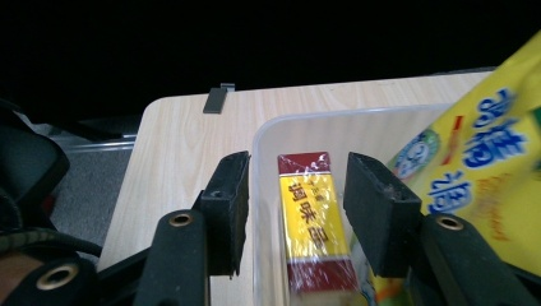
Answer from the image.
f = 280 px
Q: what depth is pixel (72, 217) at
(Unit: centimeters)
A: 95.8 centimeters.
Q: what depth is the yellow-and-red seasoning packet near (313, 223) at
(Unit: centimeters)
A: 10.6 centimeters.
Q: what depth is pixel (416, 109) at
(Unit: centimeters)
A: 19.3 centimeters.
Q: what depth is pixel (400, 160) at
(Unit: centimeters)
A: 18.5 centimeters.
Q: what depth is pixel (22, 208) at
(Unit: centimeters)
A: 20.8 centimeters.
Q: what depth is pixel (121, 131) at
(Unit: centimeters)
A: 115.5 centimeters.
